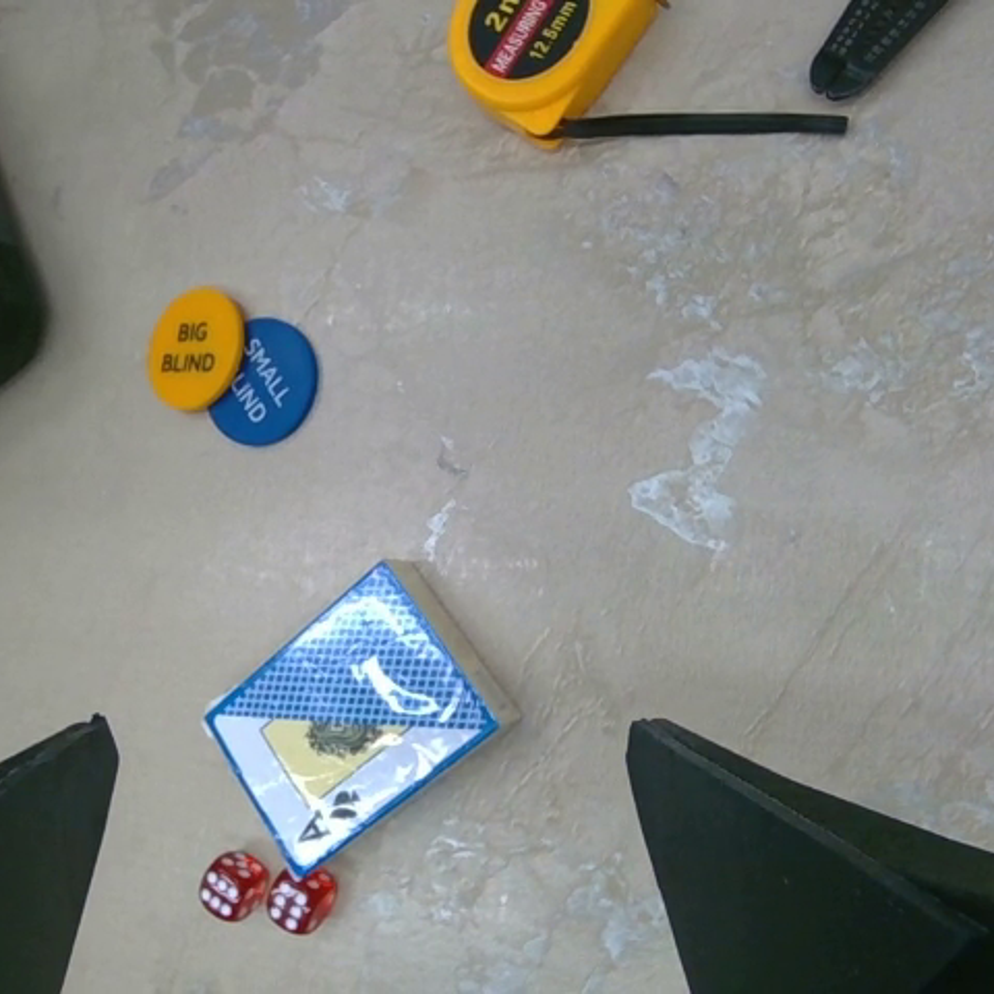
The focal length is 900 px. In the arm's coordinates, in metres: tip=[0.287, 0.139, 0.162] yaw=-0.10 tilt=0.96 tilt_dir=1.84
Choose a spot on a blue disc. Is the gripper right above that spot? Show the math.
Blue disc: pixel (261, 408)
Going straight down, the gripper lands at: (595, 678)
Error right in the picture ≈ -0.119 m
Error up in the picture ≈ 0.098 m
Picture right, in the arm's axes = (cos(yaw), sin(yaw)) = (cos(-0.10), sin(-0.10)) = (0.995, -0.100)
Picture up, in the arm's axes = (-sin(yaw), cos(yaw)) = (0.100, 0.995)
Move = error right * picture right + error up * picture up = -0.119 * (0.995, -0.100) + 0.098 * (0.100, 0.995) = (-0.109, 0.109) m
New position = tip + move = (0.287, 0.139) + (-0.109, 0.109) = (0.178, 0.248) m
Distance to move = sqrt((-0.109)^2 + 0.109^2) = 0.154 m
Lined up (within 0.02 m)? 0.154 >= 0.02, so no
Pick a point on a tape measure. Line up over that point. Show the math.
Tape measure: pixel (535, 50)
Going straight down, the gripper lands at: (595, 678)
Error right in the picture ≈ -0.005 m
Error up in the picture ≈ 0.198 m
Picture right, in the arm's axes = (cos(yaw), sin(yaw)) = (cos(-0.10), sin(-0.10)) = (0.995, -0.100)
Picture up, in the arm's axes = (-sin(yaw), cos(yaw)) = (0.100, 0.995)
Move = error right * picture right + error up * picture up = -0.005 * (0.995, -0.100) + 0.198 * (0.100, 0.995) = (0.015, 0.198) m
New position = tip + move = (0.287, 0.139) + (0.015, 0.198) = (0.302, 0.337) m
Distance to move = sqrt(0.015^2 + 0.198^2) = 0.199 m
Lined up before moving (within 0.02 m)? 0.199 >= 0.02, so no
